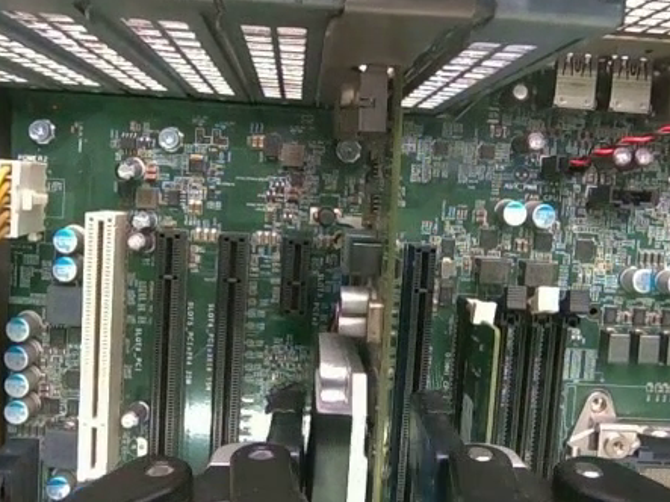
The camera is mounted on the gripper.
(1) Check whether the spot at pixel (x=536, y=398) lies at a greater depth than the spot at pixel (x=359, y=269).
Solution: Yes.
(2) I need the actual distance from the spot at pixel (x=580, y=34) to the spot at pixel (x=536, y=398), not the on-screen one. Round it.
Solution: Just about 0.15 m.
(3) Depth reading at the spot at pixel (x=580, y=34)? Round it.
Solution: Its depth is about 0.09 m.
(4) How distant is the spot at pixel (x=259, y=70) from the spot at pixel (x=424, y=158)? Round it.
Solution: About 0.08 m, straight-line.
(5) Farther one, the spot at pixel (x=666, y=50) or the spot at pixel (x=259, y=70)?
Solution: The farther one is the spot at pixel (x=666, y=50).
